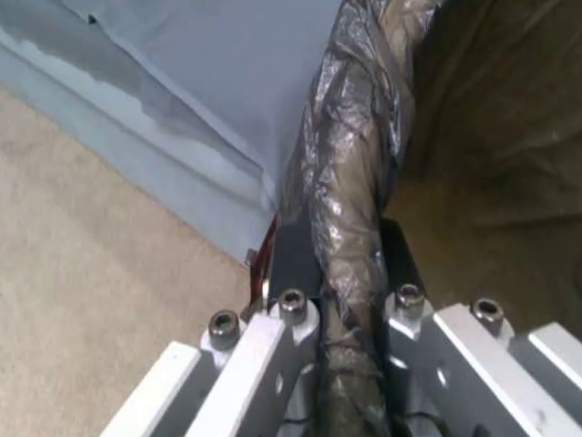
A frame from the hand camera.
Tell me the distance between the camera and the spot at [200, 71].
Answer: Around 15.9 inches.
distance from camera to the spot at [133, 259]?
Answer: Around 26.6 inches.
camera to the spot at [125, 16] distance pls
Answer: Around 18.1 inches.
How much farther than the spot at [227, 110] is the spot at [85, 343] from the camera?
Answer: Around 8.2 inches.
Measure the straight-line distance from the spot at [133, 259] to the spot at [200, 71].
Answer: Around 15.0 inches.
Depth of the spot at [177, 76] from the viewer?
Answer: Around 16.2 inches.
Under 9.9 inches from the camera, the spot at [74, 69]? (Y/N)
Answer: N.
